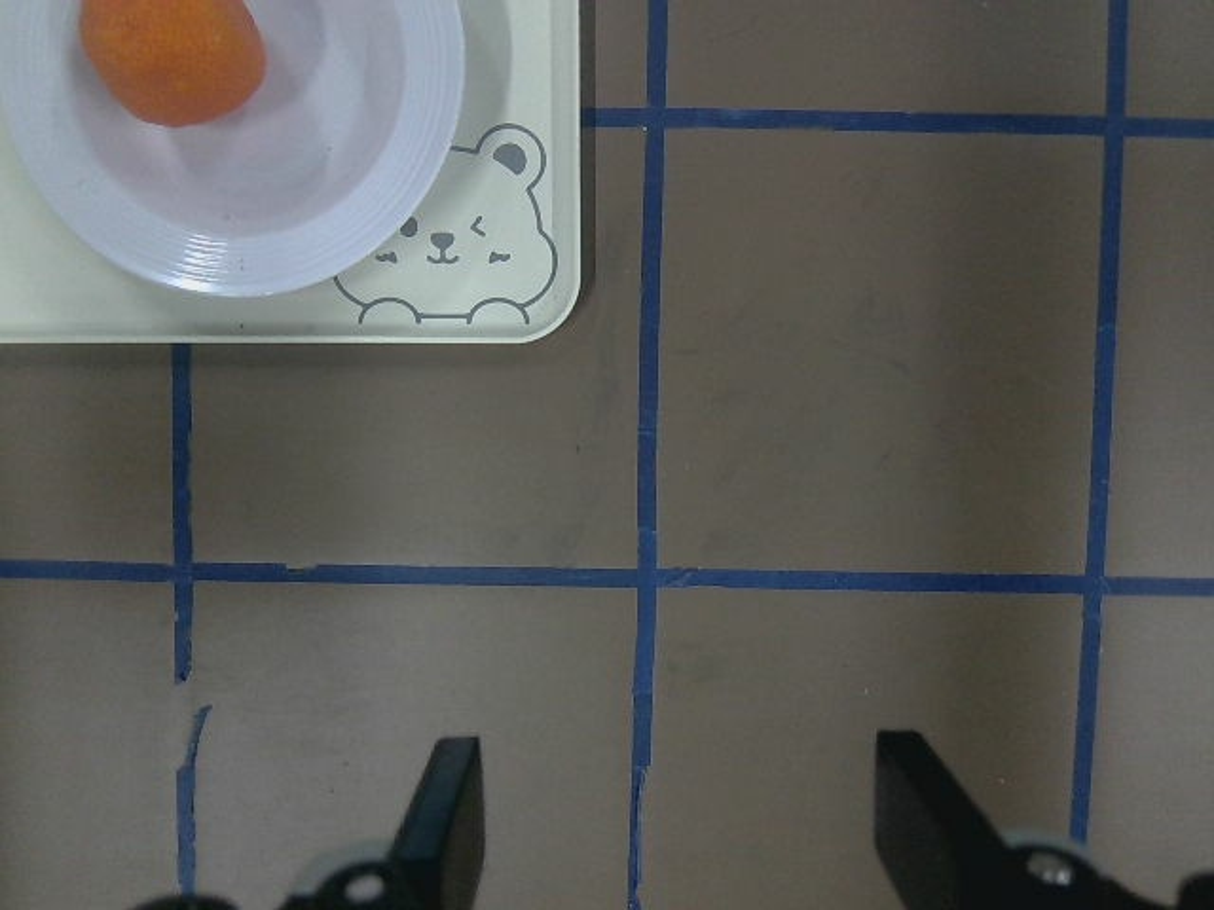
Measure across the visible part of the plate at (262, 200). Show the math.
Actual size ≈ 21.1 cm
Edges: (18, 148), (448, 148)
Size in pixels = 448 - 18 = 430 px
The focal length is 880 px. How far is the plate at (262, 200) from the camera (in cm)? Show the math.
Depth = focal length * actual size / size in pixels = 880 * 21.1 / 430 = 43.2 cm
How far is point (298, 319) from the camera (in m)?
0.456
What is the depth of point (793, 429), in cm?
46.3
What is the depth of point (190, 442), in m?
0.461
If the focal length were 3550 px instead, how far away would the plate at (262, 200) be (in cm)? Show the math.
Depth = focal length * actual size / size in pixels = 3550 * 21.1 / 430 = 174.2 cm
